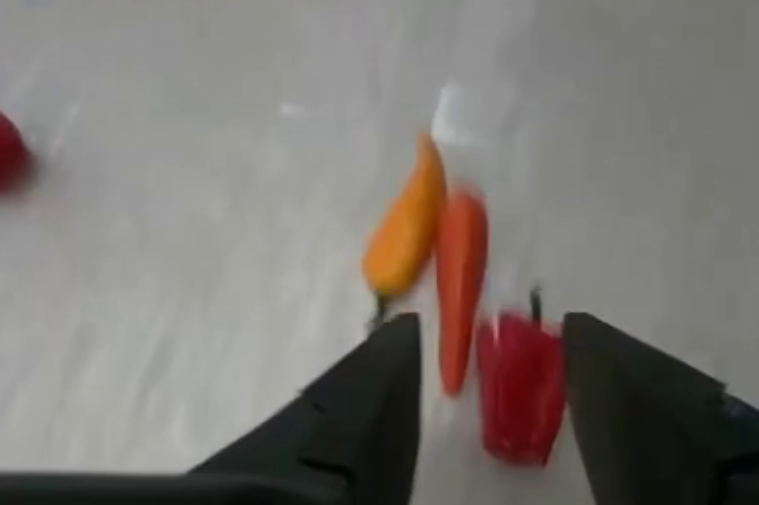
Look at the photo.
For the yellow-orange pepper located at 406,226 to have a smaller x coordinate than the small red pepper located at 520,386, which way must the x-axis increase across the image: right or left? Right
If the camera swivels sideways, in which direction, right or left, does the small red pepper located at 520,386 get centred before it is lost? Right
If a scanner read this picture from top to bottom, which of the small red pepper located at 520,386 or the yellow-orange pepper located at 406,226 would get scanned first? The yellow-orange pepper
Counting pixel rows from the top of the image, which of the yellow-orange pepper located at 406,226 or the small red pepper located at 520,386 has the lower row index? The yellow-orange pepper
